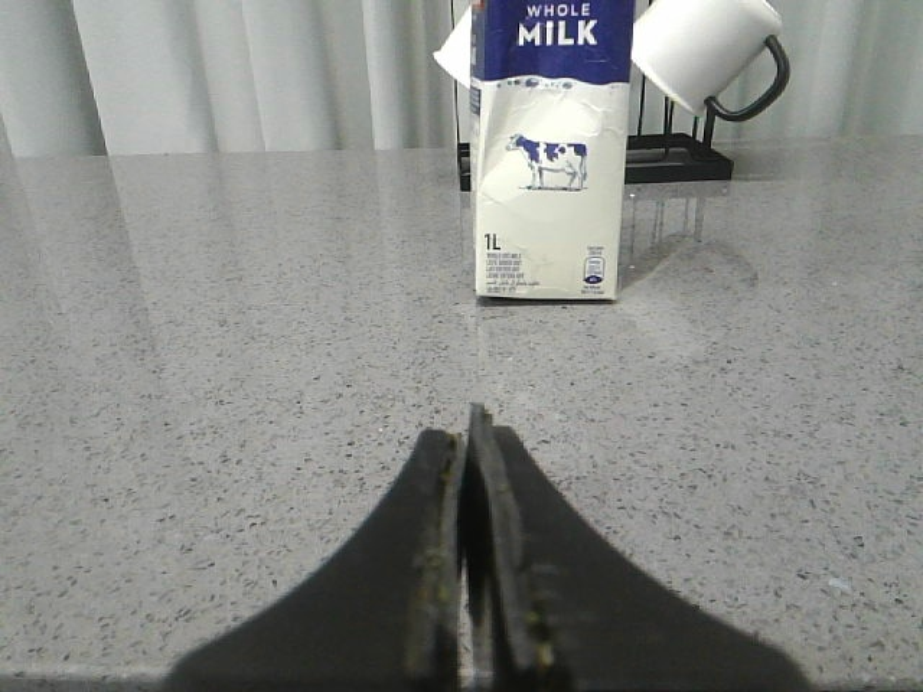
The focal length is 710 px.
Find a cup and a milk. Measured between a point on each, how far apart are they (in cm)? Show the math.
Cup: at (694, 43), depth ≈ 51.7 cm
Milk: at (550, 61), depth ≈ 32.2 cm
Gap across the image ≈ 15.2 cm
Depth gap = 51.7 - 32.2 = 19.5 cm
Total distance = √(gap across the image² + depth gap²) = √(15.2² + 19.5²) = 24.7 cm
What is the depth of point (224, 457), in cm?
26.1
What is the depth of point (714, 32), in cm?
51.1
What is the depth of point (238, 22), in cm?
72.0
